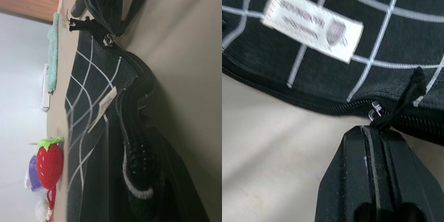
the point at x=329, y=17–the small white label at pixel x=312, y=22 distance (m)	0.009
depth reading for the small white label at pixel x=312, y=22 (m)	0.121
the point at x=243, y=187 distance to camera (m)	0.114
the point at x=353, y=175 depth from viewpoint (m)	0.062
